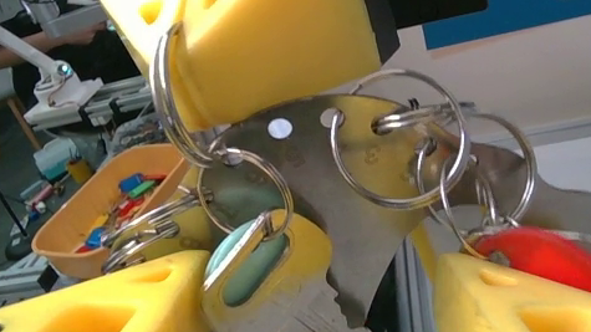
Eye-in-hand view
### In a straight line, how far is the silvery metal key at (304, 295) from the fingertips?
5 mm

